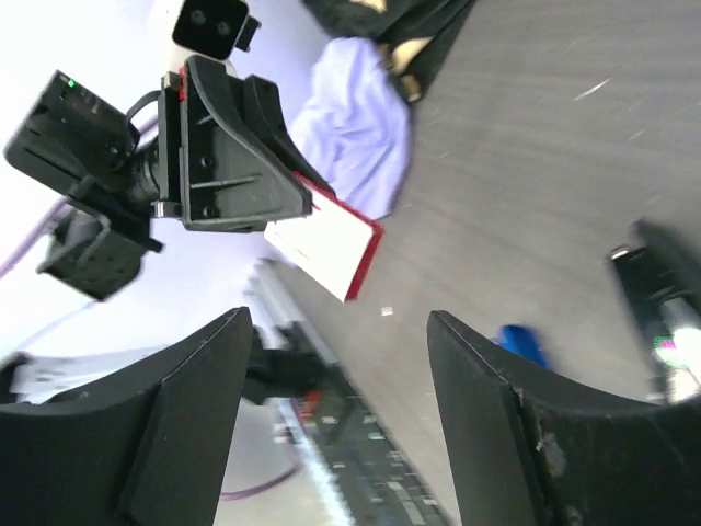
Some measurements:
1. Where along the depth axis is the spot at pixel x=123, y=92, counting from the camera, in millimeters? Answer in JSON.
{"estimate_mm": 630}
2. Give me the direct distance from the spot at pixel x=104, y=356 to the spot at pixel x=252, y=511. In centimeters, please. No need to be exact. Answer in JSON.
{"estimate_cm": 35}
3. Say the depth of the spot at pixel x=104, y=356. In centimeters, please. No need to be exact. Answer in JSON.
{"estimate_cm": 48}
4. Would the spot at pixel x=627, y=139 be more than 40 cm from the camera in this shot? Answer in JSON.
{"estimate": false}
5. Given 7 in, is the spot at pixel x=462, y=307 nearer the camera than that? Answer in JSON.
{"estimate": false}
